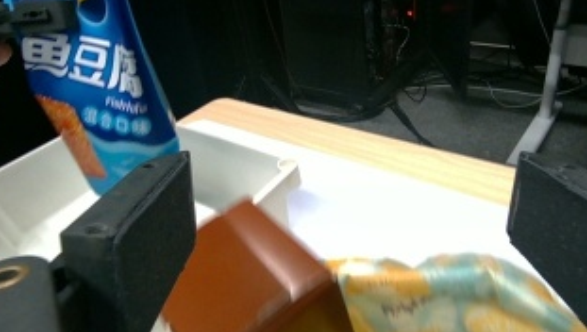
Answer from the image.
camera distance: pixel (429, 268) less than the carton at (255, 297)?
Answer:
nope
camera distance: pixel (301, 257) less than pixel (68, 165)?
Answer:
yep
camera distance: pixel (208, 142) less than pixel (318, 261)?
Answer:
nope
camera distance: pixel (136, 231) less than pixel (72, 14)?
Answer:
yep
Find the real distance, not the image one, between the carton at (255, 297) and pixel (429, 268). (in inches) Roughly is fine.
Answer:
approx. 6 inches
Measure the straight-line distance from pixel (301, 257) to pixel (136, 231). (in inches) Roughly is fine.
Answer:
approx. 3 inches
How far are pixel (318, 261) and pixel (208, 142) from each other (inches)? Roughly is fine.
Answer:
approx. 13 inches
